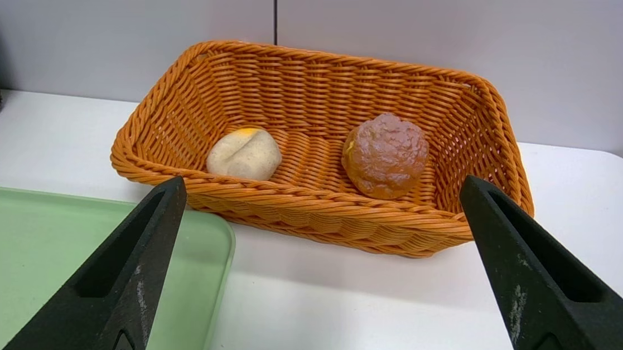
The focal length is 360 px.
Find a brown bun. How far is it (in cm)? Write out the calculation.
Pixel: (385, 148)
Edges: (346, 139), (420, 174)
Span in pixels = sqrt((420 - 346)^2 + (174 - 139)^2) = 82 px
Actual span ≈ 7.1 cm
Depth = focal length * actual span / span in pixels = 360 * 7.1 / 82 = 31.2 cm
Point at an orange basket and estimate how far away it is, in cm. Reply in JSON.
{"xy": [303, 93], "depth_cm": 37.3}
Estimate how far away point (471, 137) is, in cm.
31.8
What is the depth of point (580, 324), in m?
0.07
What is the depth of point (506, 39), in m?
0.34
